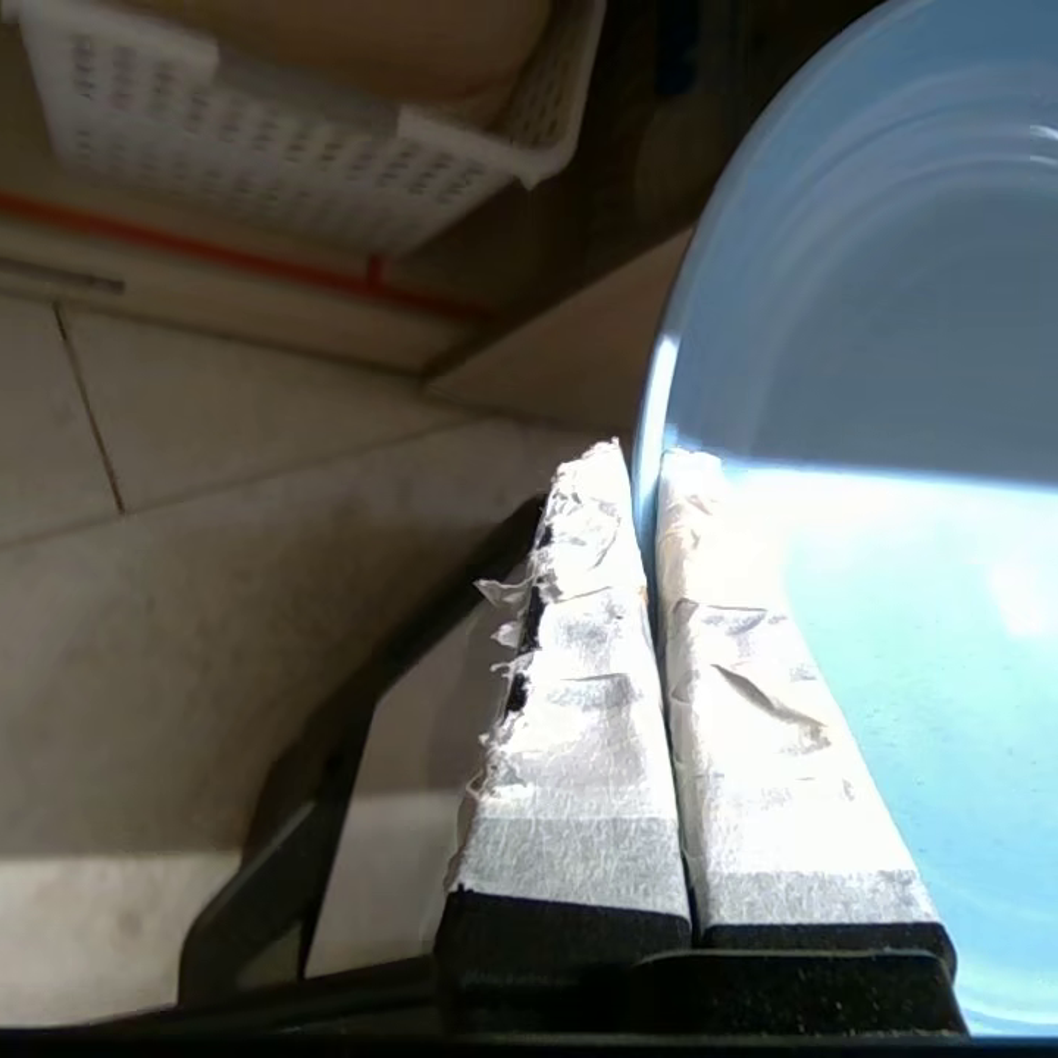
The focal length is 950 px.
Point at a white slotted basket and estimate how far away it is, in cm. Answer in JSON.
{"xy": [334, 178], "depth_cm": 49.7}
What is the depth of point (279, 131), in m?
0.45
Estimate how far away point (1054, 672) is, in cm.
16.5
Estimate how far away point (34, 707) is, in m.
0.59
